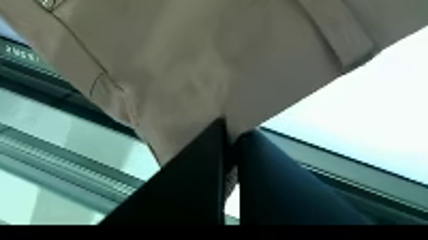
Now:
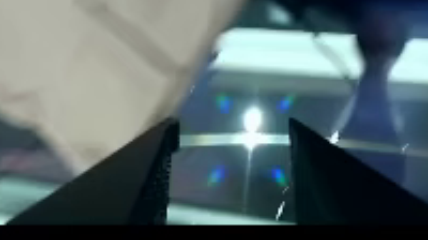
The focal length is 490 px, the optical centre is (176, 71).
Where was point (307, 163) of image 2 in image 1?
on the gripper
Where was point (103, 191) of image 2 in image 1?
on the gripper
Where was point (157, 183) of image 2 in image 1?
on the gripper
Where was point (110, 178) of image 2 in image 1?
on the gripper
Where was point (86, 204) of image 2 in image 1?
on the gripper
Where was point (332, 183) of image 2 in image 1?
on the gripper
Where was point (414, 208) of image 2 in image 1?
on the gripper
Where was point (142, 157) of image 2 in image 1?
on the gripper
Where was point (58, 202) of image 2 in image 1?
on the gripper
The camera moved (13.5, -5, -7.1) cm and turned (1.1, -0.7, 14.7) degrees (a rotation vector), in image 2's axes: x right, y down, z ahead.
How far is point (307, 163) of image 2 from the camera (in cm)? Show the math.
Match in image 1: it moves with the camera, so can't triangulate
Estimated depth ≈ 13.6 cm
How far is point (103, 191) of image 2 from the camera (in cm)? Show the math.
Match in image 1: it moves with the camera, so can't triangulate
Estimated depth ≈ 11.2 cm
